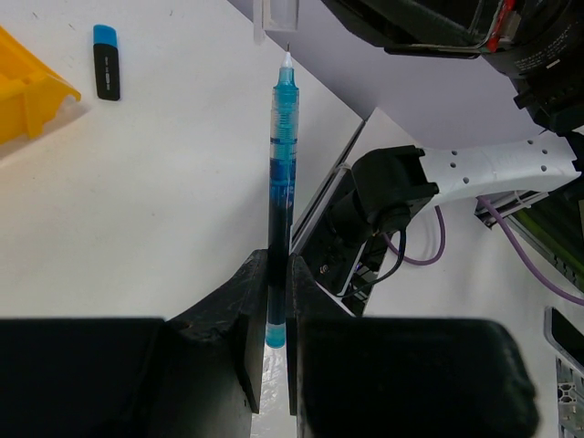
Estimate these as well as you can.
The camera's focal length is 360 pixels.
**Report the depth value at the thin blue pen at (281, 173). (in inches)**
4.9 in

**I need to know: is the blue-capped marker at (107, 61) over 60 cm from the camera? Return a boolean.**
False

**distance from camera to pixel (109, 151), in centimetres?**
39.1 cm

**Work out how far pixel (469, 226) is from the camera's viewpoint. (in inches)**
26.0 in

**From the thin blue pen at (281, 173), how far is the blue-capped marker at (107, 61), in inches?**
15.9 in

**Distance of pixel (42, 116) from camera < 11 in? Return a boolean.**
False

